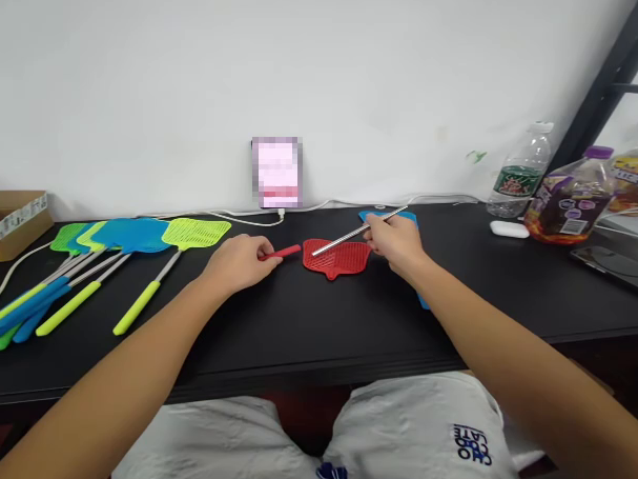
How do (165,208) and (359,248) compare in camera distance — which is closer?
(359,248)

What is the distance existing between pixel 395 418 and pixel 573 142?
2.292 ft

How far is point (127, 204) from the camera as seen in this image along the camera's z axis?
2.029 feet

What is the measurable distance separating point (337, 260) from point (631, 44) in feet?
2.121

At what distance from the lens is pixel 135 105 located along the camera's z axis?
0.542m

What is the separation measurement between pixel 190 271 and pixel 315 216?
0.285 m

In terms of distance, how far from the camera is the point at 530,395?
30.4 cm

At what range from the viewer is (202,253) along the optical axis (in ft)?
1.736

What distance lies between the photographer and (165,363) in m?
0.306

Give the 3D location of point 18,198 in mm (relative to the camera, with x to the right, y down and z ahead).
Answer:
(-525, -95, 558)

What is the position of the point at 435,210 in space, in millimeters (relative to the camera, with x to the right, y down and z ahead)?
(246, -81, 712)

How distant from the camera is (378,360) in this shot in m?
0.417

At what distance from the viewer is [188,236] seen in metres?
0.552

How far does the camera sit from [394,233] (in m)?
0.443

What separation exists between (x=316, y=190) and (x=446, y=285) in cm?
36.9

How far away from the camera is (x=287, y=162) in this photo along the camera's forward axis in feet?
1.880

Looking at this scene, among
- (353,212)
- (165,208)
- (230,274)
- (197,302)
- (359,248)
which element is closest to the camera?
(197,302)

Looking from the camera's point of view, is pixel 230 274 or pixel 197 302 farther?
pixel 230 274

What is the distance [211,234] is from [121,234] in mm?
142

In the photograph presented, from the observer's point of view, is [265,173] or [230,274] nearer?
[230,274]

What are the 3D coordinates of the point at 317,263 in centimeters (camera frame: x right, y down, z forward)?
(-0.3, 4.4, 49.5)

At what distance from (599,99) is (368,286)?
0.601m

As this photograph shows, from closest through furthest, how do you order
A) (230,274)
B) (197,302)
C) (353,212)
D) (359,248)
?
(197,302), (230,274), (359,248), (353,212)
